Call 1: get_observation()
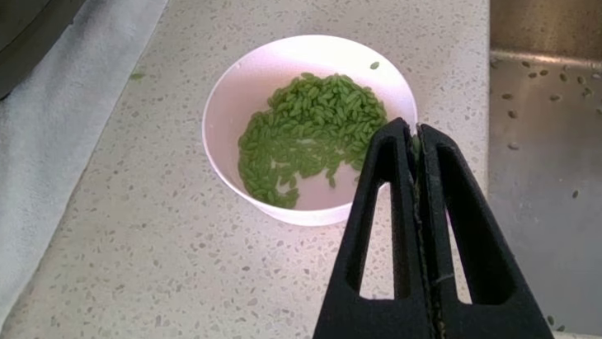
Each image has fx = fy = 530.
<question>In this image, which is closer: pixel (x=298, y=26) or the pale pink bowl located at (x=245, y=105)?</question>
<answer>pale pink bowl located at (x=245, y=105)</answer>
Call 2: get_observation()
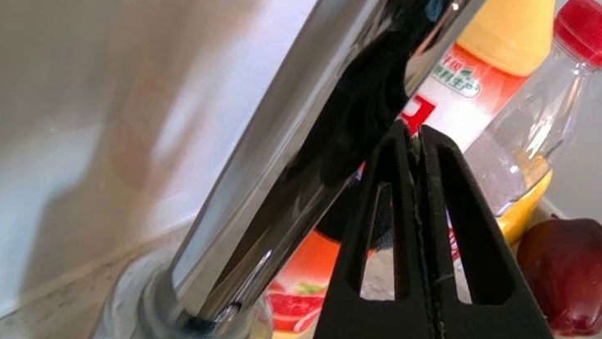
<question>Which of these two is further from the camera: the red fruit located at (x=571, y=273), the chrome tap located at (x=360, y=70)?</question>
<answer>red fruit</answer>
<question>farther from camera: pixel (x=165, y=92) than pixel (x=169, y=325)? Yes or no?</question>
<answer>yes</answer>
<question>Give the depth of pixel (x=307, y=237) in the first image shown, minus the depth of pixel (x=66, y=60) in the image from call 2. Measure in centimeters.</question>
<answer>18.2</answer>
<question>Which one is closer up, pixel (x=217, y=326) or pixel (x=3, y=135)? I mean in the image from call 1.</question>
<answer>pixel (x=217, y=326)</answer>
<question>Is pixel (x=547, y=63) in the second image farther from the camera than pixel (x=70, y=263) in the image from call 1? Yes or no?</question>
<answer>no</answer>
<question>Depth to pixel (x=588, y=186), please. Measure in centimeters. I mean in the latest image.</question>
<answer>41.1</answer>
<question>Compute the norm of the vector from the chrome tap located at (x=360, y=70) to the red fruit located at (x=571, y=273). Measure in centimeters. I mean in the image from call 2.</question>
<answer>32.0</answer>
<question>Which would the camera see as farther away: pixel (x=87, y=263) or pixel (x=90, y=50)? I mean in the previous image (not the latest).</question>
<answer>pixel (x=90, y=50)</answer>
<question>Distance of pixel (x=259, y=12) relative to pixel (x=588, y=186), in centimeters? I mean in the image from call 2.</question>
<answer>34.3</answer>
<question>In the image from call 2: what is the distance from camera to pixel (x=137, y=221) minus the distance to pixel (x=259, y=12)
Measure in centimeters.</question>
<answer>2.8</answer>
